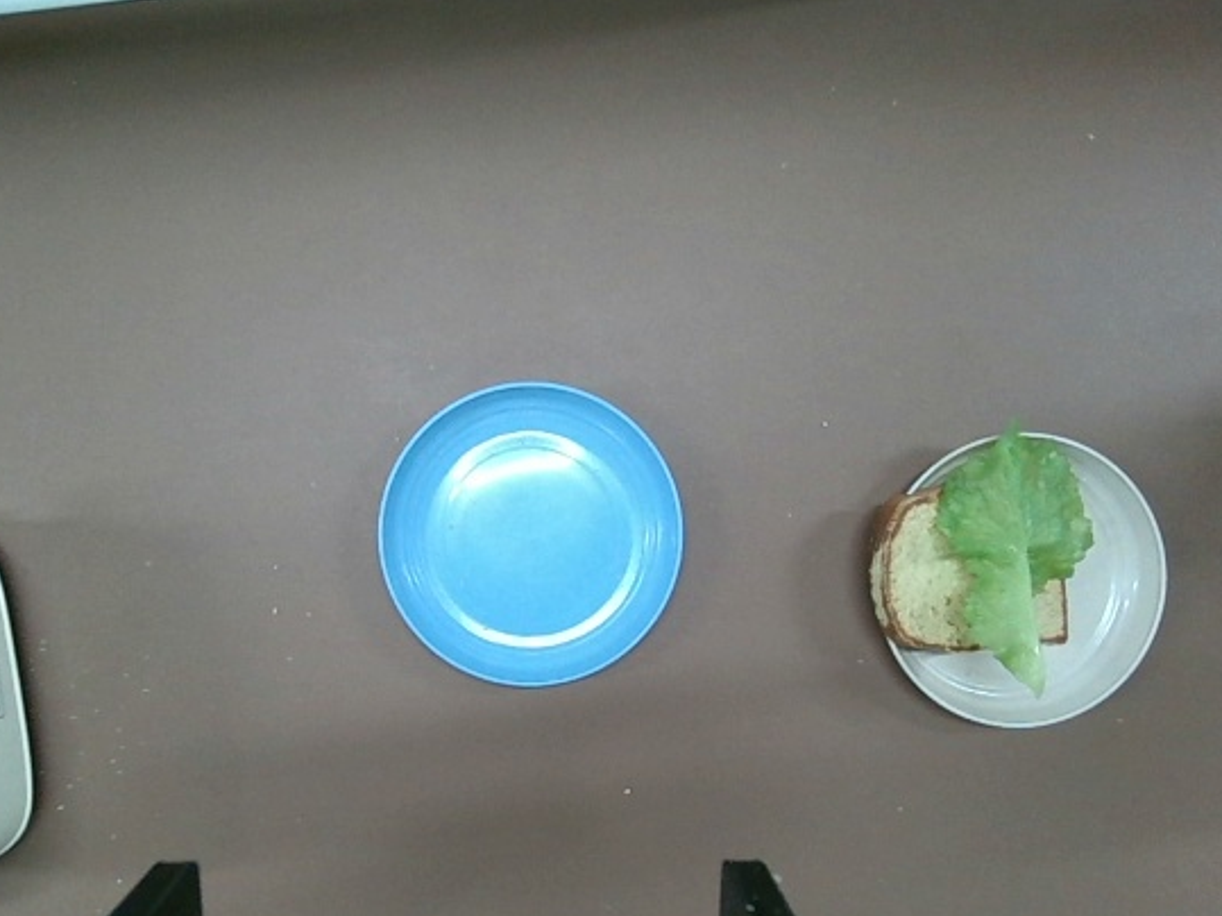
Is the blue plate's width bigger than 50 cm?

No.

